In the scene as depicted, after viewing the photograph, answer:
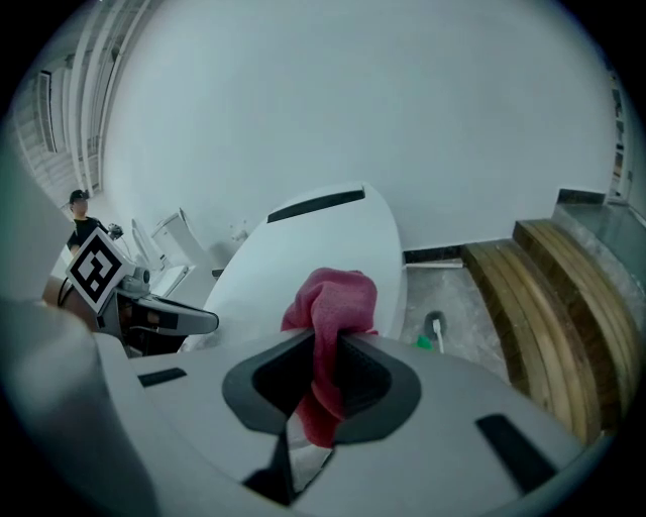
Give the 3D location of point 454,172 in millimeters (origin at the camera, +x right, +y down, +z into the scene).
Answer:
(530, -343, 462)

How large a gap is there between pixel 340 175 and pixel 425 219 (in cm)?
43.7

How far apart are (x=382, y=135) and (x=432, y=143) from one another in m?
0.20

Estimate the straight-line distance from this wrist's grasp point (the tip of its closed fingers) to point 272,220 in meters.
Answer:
0.41

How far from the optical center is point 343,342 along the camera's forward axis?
0.09 m

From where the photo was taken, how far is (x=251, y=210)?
2.690 ft

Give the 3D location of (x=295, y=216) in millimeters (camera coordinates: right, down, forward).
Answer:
(-82, -111, 415)

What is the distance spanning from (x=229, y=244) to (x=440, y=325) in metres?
1.36

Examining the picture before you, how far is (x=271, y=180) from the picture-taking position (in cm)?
68.8

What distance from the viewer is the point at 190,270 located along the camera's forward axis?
0.75m

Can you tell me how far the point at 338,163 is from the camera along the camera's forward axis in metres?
0.57

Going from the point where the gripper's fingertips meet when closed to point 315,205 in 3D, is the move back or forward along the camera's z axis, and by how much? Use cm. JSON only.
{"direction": "forward", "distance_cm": 29.4}

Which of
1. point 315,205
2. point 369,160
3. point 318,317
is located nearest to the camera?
point 318,317

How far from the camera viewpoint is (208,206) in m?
0.87

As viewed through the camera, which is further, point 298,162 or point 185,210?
point 185,210

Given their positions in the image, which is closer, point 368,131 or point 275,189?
point 368,131

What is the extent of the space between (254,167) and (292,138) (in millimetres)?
244

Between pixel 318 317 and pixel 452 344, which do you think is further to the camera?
pixel 452 344

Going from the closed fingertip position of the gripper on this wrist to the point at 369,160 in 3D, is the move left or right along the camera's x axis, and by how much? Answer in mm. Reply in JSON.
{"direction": "right", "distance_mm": 188}

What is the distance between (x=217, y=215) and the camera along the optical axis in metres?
0.90

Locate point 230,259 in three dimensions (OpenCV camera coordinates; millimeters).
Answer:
(-778, 24, 1148)

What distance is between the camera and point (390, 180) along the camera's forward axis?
22.30 inches

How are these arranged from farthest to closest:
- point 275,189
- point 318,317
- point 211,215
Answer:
point 211,215 > point 275,189 > point 318,317

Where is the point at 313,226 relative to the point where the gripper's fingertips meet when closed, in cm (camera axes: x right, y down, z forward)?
(-1.9, -12.1, 23.9)

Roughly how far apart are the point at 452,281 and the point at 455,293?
0.225ft

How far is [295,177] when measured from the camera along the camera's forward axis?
0.66 m

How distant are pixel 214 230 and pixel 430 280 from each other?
1.42m
